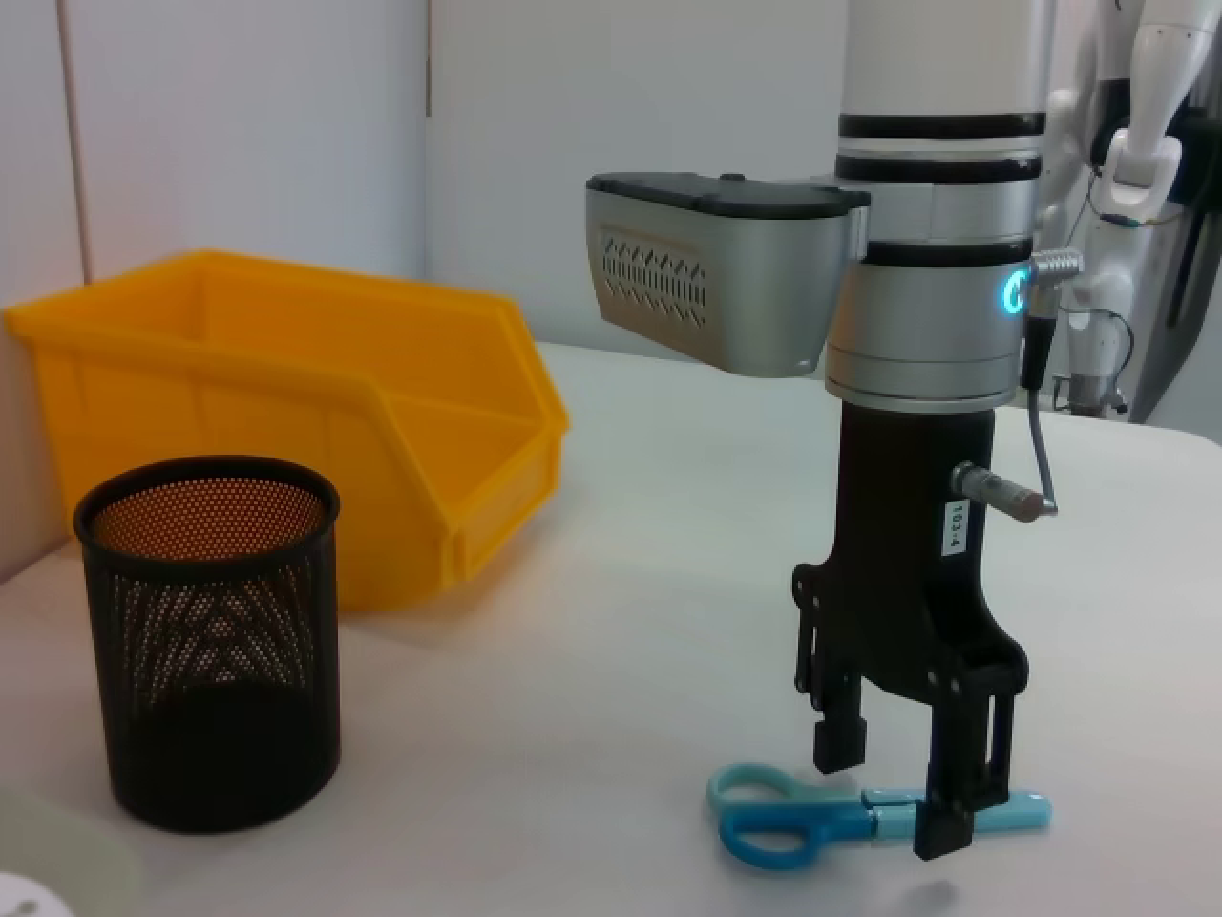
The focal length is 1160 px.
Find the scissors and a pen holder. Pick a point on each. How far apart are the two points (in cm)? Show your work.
Scissors: pixel (821, 816), depth ≈ 40.8 cm
Pen holder: pixel (260, 631), depth ≈ 37.5 cm
Difference in the image plane ≈ 19.9 cm
Depth difference = 40.8 - 37.5 = 3.3 cm
Distance = √(difference in the image plane² + depth difference²) = √(19.9² + 3.3²) = 20.2 cm
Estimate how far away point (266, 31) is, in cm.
66.7
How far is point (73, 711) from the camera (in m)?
0.452
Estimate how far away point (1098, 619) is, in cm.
56.8
